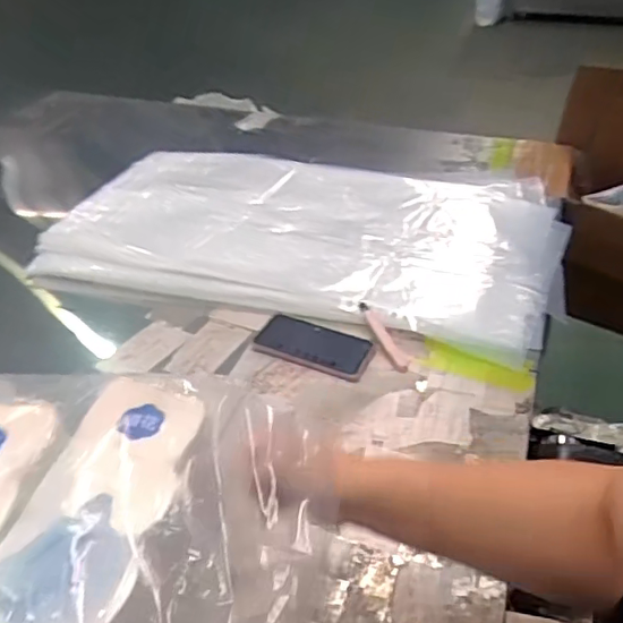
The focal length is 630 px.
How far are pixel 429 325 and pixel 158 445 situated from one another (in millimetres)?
540

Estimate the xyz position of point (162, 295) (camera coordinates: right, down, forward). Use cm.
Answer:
(-23.4, -2.6, 99.3)

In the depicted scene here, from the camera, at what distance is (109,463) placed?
428 millimetres

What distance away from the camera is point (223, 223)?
1.133m

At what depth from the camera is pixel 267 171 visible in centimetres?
123.5

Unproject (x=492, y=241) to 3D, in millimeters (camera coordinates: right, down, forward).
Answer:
(306, -118, 1071)

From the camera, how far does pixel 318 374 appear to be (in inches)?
33.37

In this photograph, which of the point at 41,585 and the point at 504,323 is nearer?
the point at 41,585

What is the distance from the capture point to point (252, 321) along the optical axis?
3.069ft

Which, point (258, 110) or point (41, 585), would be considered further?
point (258, 110)

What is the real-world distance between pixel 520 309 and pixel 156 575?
0.727m

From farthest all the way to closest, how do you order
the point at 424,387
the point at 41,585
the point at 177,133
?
1. the point at 177,133
2. the point at 424,387
3. the point at 41,585

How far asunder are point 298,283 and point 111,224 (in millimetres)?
382

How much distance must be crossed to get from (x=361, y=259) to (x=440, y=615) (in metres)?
0.564

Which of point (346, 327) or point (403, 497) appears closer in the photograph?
point (403, 497)

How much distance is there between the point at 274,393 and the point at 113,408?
0.373 meters

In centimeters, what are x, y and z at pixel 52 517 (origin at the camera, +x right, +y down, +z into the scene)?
(-16.0, 12.7, 39.0)

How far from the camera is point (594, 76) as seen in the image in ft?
4.061

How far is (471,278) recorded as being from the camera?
984 millimetres

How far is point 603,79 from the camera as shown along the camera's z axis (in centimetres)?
123.6

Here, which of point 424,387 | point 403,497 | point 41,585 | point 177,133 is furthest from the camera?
point 177,133

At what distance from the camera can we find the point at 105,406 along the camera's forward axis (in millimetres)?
467

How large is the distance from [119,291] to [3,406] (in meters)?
0.537
